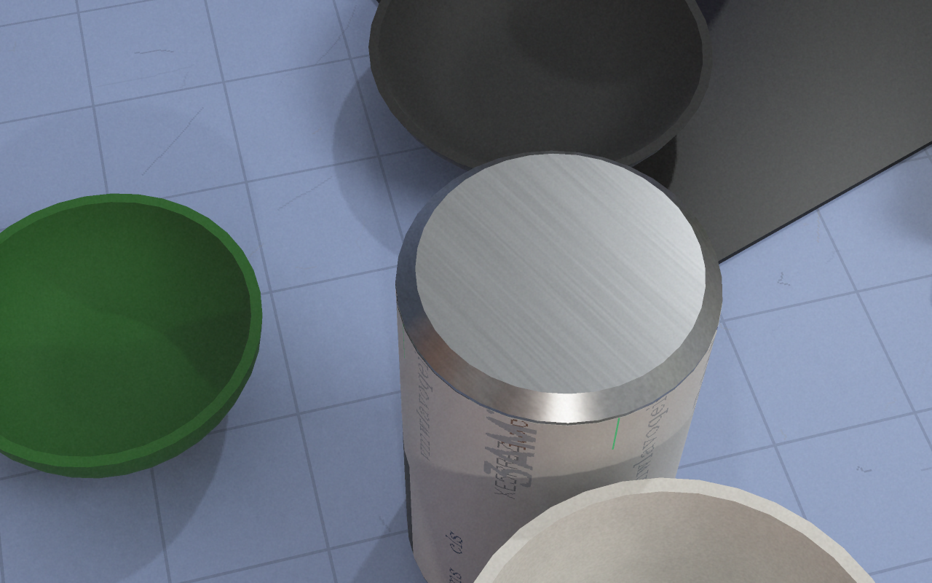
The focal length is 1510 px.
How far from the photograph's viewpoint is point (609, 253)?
11.94 inches

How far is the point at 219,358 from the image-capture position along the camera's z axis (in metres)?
0.421

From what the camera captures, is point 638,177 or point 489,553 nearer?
point 638,177

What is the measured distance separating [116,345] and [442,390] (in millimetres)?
163

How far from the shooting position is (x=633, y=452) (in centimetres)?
30.5

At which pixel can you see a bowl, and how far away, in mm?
[541, 74], 483 mm

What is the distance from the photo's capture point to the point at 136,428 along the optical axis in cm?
41.3

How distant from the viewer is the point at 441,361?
29.1 cm

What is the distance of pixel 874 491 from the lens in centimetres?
41.0

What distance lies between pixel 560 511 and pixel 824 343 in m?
0.165

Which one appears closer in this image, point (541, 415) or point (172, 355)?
point (541, 415)

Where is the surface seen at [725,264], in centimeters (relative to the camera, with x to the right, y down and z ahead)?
(7.8, -0.8, 45.0)

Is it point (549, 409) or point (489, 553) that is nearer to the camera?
point (549, 409)

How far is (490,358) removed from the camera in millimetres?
289

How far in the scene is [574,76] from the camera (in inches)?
18.99

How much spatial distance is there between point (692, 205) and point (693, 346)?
172mm

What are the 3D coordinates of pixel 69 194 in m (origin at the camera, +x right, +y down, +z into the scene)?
(-0.122, -0.030, 0.462)

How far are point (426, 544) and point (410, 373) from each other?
75 mm
